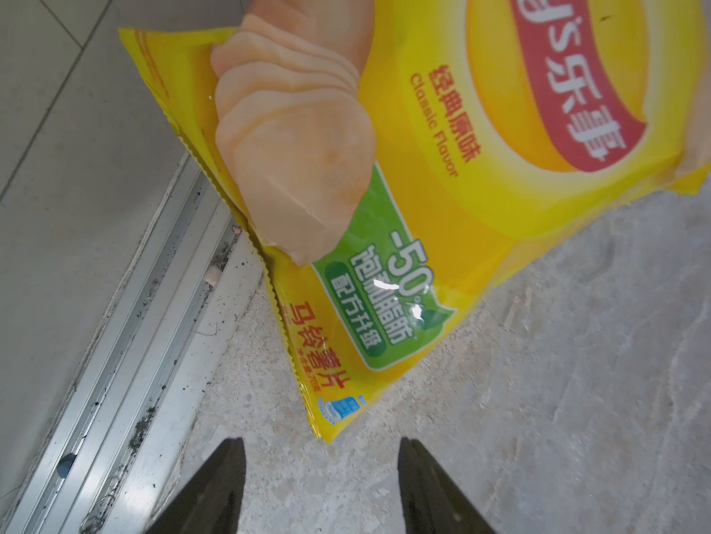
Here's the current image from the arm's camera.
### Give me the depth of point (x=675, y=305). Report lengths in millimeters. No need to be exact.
193 millimeters

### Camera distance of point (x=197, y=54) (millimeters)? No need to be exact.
92 millimeters

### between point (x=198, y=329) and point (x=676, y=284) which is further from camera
point (x=676, y=284)

